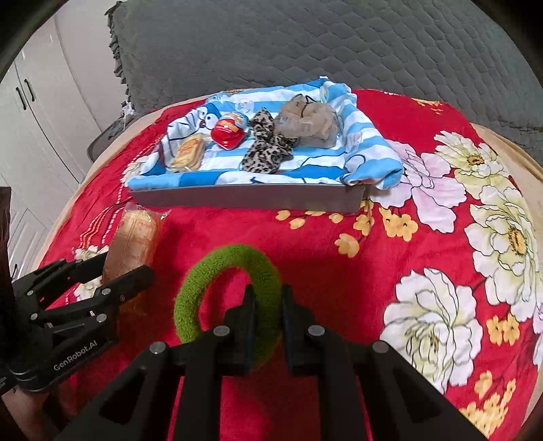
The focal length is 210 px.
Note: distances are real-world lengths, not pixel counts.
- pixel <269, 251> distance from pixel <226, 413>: 5.7 inches
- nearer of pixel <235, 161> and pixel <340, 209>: pixel <340, 209>
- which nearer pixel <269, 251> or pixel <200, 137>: pixel <269, 251>
